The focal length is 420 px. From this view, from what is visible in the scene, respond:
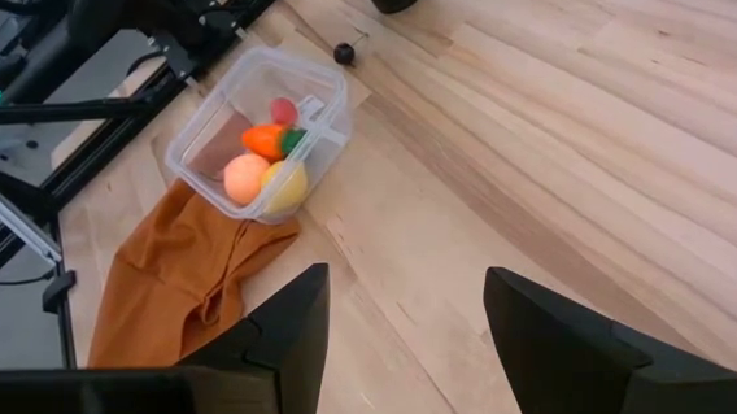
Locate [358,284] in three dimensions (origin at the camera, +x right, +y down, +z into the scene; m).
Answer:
(-0.009, 0.068, 0.367)

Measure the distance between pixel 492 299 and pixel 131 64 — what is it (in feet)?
2.88

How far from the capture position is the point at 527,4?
1.415 ft

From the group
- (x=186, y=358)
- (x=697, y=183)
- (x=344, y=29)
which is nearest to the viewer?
(x=186, y=358)

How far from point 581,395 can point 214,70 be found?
67.1 centimetres

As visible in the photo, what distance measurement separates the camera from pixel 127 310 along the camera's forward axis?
458 mm

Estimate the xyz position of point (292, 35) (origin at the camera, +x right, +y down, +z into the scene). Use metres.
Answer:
(-0.106, -0.238, 0.588)

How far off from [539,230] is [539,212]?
1.5 cm

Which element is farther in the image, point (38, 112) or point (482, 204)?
point (38, 112)

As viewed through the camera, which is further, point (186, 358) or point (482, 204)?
point (482, 204)

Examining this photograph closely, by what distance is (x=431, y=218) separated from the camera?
1.202 feet

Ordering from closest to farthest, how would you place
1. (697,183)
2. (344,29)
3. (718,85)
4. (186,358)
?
(186,358), (697,183), (718,85), (344,29)

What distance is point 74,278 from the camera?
0.55 meters

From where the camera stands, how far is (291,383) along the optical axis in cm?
6.6

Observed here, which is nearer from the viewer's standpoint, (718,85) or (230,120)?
(718,85)

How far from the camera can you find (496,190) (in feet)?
1.16

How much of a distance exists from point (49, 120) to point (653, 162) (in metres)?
0.71

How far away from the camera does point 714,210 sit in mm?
281

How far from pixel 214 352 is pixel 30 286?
2.354 ft

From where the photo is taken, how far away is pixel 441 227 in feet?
1.18

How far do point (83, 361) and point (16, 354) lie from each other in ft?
0.51

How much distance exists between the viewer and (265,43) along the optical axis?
0.61 metres

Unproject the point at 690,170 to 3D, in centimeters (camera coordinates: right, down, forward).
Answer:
(22.5, -2.5, 29.8)
